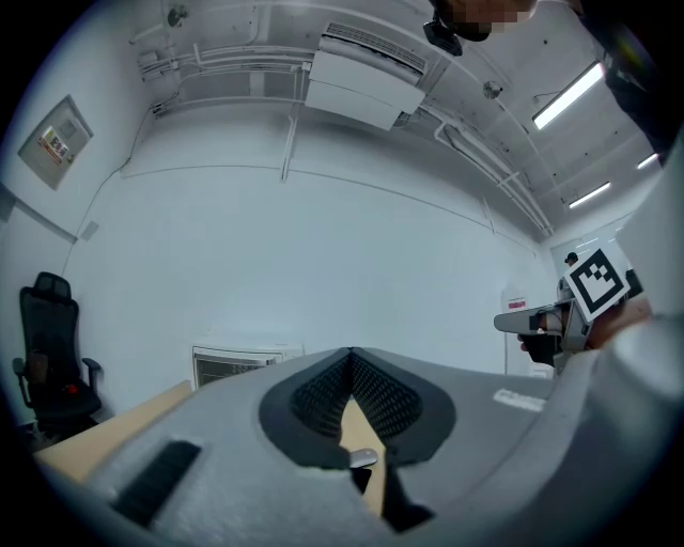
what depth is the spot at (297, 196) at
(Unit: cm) I'd say 96.6 centimetres.
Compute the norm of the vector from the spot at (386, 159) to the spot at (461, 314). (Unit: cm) Straight line: 154.2 centimetres.
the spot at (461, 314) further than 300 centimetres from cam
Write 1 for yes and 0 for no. 0
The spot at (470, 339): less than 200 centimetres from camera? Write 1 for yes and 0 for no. 1
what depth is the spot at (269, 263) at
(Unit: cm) About 81.1 centimetres.
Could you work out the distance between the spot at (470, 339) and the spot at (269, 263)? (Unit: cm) Estimated: 158.7 centimetres.
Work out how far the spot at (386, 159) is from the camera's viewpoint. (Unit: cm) About 134.8 centimetres from the camera.
